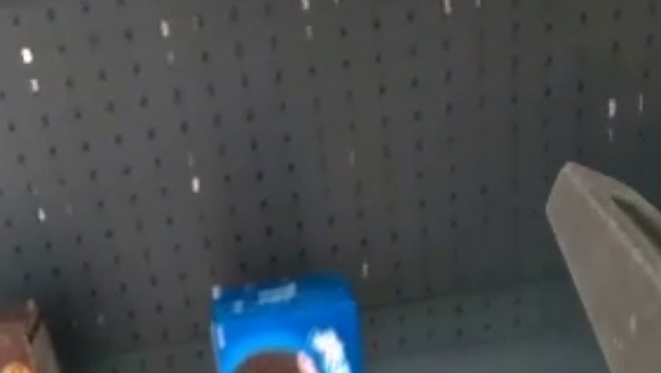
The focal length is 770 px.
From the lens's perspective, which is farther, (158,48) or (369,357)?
(369,357)

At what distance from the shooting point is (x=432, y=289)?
0.683 metres

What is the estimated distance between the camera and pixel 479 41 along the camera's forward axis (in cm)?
60.4

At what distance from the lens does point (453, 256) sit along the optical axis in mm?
674

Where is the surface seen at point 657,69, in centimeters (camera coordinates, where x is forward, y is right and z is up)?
(64.2, 24.5, 8.8)

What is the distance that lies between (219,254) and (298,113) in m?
0.135

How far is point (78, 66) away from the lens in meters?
0.548

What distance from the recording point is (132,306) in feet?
2.087

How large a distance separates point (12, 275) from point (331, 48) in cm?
31.7

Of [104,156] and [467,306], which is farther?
[467,306]

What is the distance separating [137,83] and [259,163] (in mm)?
114

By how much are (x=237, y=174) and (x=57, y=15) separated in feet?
0.598

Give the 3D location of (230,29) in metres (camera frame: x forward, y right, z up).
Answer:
(0.560, -0.073, 0.114)

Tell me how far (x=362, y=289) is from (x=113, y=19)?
1.002ft

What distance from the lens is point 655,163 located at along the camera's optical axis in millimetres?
674

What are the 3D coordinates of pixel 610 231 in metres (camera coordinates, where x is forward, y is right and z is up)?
(0.119, 0.040, -0.007)

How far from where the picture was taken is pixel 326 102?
0.597 metres

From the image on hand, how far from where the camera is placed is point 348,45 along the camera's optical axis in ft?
1.912

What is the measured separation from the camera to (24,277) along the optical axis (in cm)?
60.9

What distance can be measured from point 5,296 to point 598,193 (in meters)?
0.587
